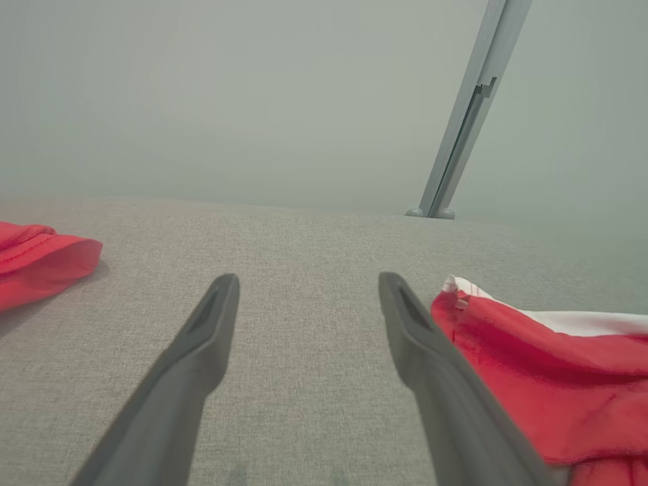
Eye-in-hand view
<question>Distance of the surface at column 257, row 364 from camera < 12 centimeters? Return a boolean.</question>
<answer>false</answer>
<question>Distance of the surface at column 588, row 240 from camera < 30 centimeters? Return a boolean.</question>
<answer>false</answer>
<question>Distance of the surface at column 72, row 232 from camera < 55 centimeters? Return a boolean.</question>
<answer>true</answer>
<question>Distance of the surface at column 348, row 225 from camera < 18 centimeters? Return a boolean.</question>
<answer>false</answer>
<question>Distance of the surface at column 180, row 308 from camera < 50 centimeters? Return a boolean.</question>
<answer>true</answer>
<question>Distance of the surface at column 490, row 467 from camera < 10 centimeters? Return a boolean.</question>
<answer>true</answer>
